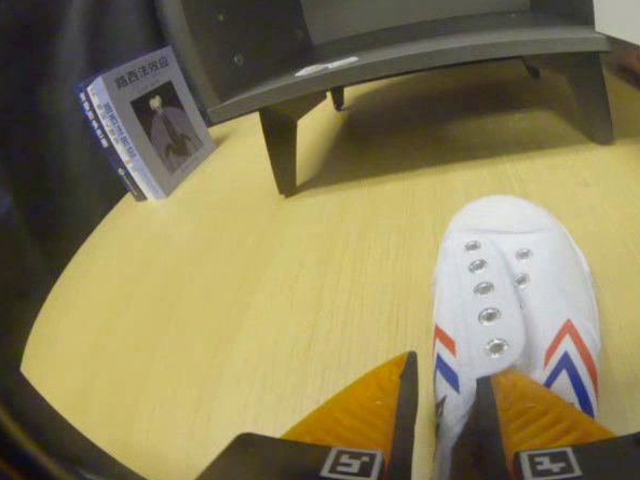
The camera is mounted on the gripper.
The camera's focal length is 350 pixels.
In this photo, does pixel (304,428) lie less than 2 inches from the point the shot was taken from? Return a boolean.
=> false
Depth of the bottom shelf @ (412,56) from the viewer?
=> Maybe 8.7 inches.
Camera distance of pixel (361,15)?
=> It's roughly 17.0 inches from the lens.
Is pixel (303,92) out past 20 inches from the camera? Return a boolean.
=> false
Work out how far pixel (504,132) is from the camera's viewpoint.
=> About 13.2 inches from the camera.
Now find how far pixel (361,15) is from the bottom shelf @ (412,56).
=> Approximately 12.2 inches.
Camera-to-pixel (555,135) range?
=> Maybe 11.7 inches.
